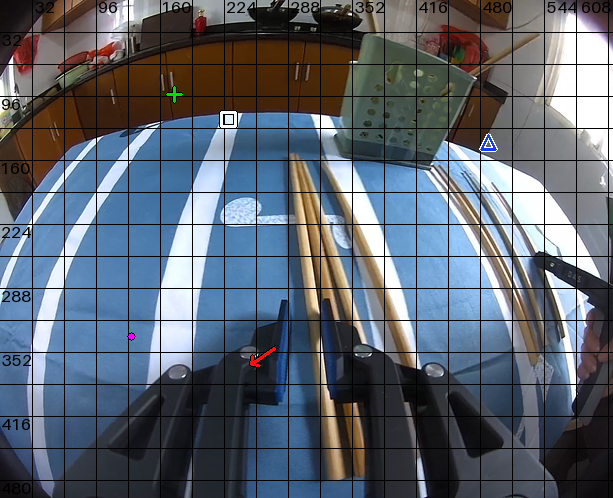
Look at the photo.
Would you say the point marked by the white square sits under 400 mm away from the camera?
yes
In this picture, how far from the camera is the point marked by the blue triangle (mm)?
Somewhere near 1359 mm.
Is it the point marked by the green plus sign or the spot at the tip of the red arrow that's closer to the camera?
The spot at the tip of the red arrow, by the look of it.
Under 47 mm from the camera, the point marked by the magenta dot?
no
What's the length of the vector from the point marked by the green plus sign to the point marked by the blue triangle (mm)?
Straight line: 2309 mm.
